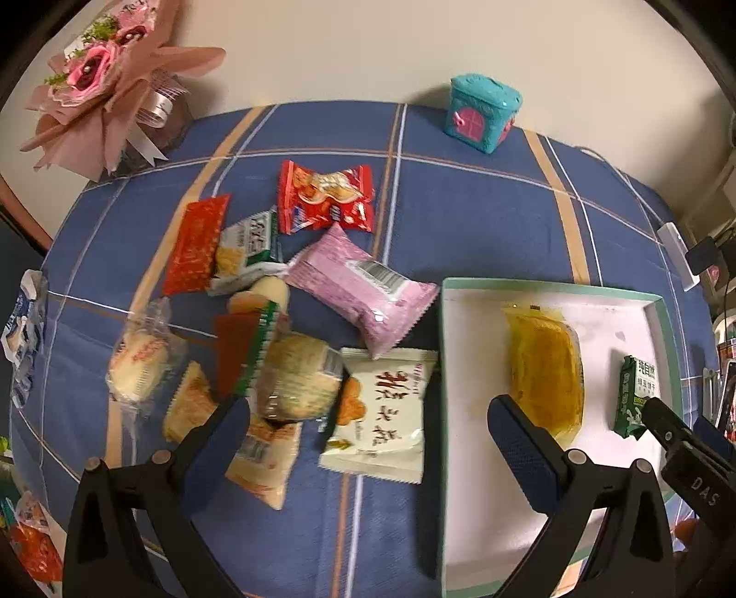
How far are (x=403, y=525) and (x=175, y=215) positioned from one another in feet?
1.211

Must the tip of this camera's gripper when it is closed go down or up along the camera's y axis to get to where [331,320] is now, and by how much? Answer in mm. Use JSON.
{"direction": "up", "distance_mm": 31}

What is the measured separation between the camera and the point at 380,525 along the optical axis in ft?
0.509

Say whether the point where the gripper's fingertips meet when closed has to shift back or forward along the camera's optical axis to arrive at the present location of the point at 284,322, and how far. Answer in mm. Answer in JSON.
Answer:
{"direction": "forward", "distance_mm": 31}

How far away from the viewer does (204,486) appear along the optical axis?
0.204 ft

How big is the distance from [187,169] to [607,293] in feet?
1.669

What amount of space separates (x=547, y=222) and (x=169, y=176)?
47.8cm

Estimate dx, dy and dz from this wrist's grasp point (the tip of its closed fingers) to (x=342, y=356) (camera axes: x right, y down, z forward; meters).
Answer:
(-0.017, -0.007, 0.064)

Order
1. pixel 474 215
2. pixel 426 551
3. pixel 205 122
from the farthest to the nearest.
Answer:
pixel 205 122 > pixel 474 215 > pixel 426 551

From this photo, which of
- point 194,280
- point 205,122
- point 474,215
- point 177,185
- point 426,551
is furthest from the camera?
point 205,122

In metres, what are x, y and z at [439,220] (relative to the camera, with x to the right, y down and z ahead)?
(0.066, -0.088, 0.243)

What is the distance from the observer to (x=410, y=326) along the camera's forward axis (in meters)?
0.187

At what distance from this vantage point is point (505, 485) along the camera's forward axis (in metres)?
0.161

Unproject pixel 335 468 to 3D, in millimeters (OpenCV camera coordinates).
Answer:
(-20, 97, 161)

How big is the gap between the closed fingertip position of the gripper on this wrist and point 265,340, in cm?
6.2

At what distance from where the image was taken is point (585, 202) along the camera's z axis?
0.264 meters

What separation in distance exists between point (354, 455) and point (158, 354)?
150mm

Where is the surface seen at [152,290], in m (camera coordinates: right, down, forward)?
(-0.212, -0.025, 0.220)

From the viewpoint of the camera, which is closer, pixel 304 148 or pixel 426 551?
pixel 426 551

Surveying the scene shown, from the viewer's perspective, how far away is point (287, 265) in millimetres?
207

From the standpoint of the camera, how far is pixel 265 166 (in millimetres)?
276

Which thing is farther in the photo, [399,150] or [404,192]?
[399,150]

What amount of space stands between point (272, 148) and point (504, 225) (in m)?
0.280

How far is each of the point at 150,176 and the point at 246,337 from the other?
36.0cm

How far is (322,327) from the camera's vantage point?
8.21 inches

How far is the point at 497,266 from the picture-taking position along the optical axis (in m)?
0.226

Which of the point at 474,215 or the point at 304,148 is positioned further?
the point at 304,148
